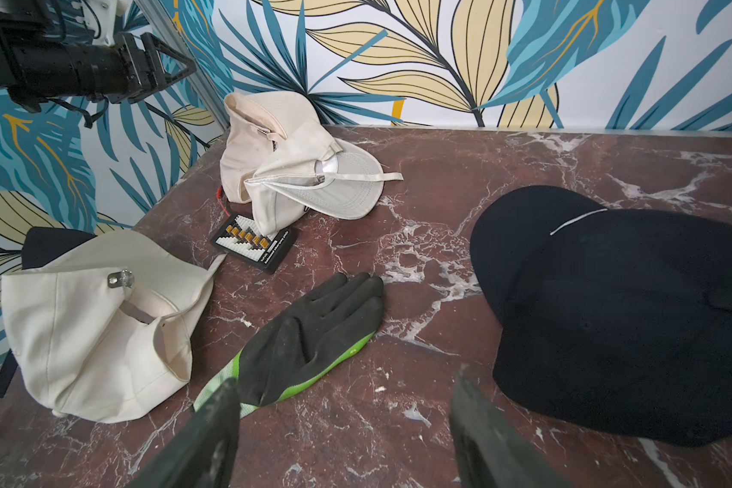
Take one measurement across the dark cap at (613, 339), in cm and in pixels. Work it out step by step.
True span ≈ 15.0 cm
Endpoints: (595, 429), (641, 209)
Span in the image = √((641 − 595)² + (429 − 209)²) = 225 px
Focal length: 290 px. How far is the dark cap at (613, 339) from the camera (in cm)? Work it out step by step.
Distance = focal length × true span ÷ span in the image = 290 × 15.0 ÷ 225 = 19.3 cm
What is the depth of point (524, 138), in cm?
42.9
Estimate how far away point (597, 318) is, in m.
0.184
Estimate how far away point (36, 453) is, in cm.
37.0
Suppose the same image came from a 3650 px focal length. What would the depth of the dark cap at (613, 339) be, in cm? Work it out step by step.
Distance = focal length × true span ÷ span in the image = 3650 × 15.0 ÷ 225 = 243.3 cm
